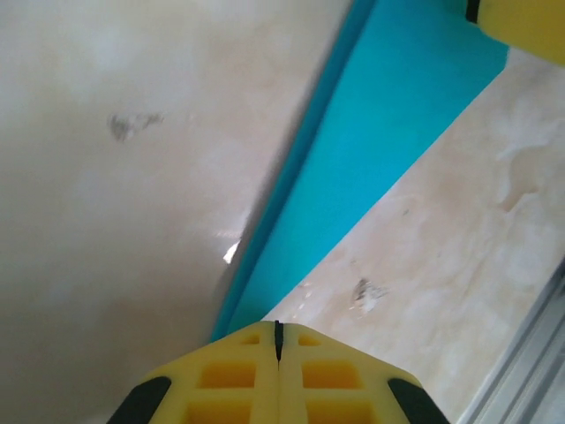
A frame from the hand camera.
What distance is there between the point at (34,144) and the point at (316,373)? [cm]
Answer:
7.6
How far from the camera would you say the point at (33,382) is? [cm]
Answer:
7.8
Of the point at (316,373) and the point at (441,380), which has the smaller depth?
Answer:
point at (316,373)
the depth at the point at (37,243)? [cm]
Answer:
7.5
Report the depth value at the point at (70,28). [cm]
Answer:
7.3
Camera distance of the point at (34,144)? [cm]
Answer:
7.2
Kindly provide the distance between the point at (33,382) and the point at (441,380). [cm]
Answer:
16.0
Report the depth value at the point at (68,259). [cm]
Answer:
7.8
